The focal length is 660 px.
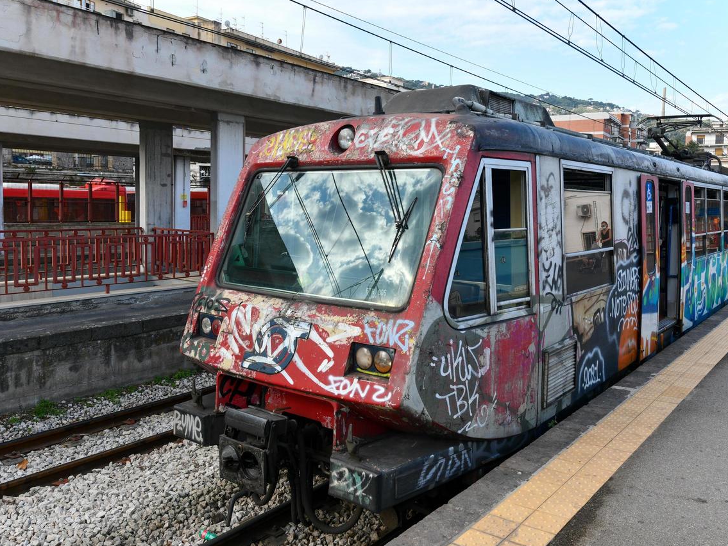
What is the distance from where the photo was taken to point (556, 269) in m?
4.96

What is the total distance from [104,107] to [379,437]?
49.0 ft

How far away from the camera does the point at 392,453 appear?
3.94 m

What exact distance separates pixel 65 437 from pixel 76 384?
1.32 meters

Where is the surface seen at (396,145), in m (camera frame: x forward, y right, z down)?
(4.40, 0.22, -0.85)

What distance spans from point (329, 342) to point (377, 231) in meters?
0.80

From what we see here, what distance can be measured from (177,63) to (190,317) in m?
9.21

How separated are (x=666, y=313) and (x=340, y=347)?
20.2 feet

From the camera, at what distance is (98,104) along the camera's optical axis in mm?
16184

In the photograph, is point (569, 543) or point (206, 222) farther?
point (206, 222)

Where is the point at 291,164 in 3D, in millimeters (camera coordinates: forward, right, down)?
(4952, -545, -817)

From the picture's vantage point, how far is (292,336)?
4.27 metres

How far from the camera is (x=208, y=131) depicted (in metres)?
23.6

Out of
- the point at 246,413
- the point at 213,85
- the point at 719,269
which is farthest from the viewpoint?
the point at 213,85

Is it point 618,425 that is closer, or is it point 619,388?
point 618,425

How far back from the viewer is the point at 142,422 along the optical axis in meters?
7.40

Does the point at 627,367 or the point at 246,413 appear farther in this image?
the point at 627,367

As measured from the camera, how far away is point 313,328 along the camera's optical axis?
13.8 feet

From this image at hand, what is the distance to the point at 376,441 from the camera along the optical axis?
13.5 feet

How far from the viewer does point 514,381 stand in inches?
178

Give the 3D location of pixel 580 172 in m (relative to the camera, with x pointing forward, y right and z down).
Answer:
(5.44, 1.81, -0.84)

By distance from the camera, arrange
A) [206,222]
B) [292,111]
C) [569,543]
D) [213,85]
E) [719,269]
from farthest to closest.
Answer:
1. [206,222]
2. [292,111]
3. [213,85]
4. [719,269]
5. [569,543]

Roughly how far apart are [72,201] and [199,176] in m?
17.6
